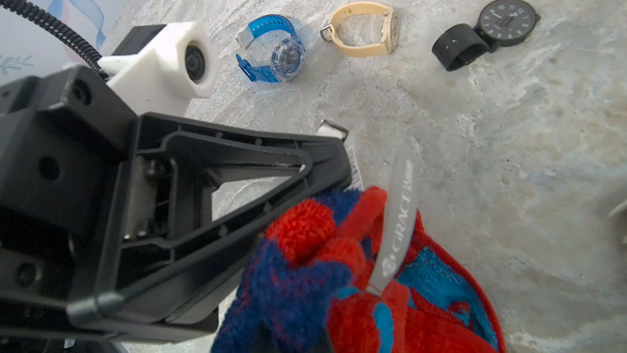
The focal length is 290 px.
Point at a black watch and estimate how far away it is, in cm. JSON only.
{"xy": [488, 27], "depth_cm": 23.5}
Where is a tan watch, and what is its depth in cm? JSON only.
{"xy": [369, 27], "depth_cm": 29.1}
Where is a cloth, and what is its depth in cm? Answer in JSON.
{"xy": [431, 340], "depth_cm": 18.3}
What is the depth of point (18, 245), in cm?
7.6
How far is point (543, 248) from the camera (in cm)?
18.9
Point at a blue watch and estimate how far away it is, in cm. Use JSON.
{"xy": [277, 49], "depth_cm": 27.9}
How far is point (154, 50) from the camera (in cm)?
14.4
